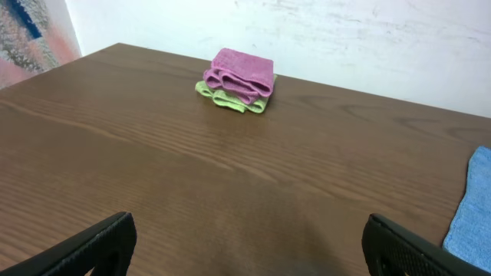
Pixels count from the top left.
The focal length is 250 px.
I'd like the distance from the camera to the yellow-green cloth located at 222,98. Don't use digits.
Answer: Seventeen inches
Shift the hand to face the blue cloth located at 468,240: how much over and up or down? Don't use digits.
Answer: Right: ten inches, then down: six inches
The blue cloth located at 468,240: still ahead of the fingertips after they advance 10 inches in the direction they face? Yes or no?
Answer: No
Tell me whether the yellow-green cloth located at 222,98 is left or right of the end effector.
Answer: Left
